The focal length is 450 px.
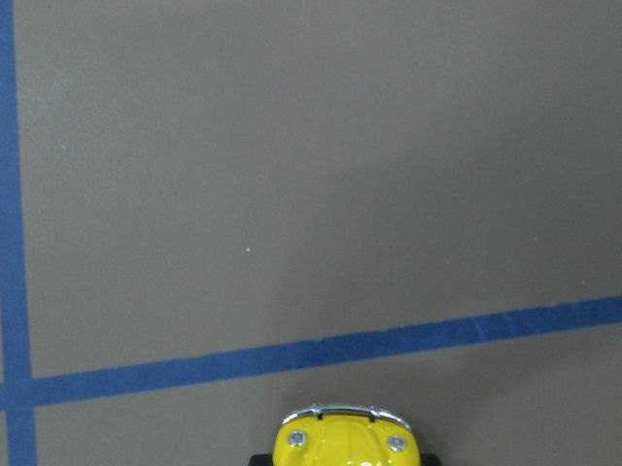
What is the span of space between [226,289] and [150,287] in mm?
29

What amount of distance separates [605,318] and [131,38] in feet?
0.726

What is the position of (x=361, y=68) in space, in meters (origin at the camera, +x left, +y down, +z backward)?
(-0.021, -0.069, -0.187)

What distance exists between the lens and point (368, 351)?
0.171 metres

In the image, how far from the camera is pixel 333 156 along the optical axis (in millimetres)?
182

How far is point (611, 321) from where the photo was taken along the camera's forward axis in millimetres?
175

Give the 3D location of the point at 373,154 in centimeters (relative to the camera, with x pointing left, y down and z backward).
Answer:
(-2.5, -3.2, -18.2)

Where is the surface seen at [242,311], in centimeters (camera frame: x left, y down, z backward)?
(2.6, 2.9, -17.2)

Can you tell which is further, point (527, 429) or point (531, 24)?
point (531, 24)

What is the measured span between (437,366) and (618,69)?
0.146m

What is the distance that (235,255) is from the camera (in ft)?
0.575

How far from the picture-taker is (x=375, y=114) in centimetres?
18.4

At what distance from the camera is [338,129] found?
18.3 centimetres

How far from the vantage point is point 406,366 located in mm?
171

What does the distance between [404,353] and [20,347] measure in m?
0.144

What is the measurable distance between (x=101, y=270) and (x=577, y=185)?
0.191 meters

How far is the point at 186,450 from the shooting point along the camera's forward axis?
16.5cm

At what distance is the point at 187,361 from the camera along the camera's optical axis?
0.556 ft

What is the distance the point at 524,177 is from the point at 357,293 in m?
0.083
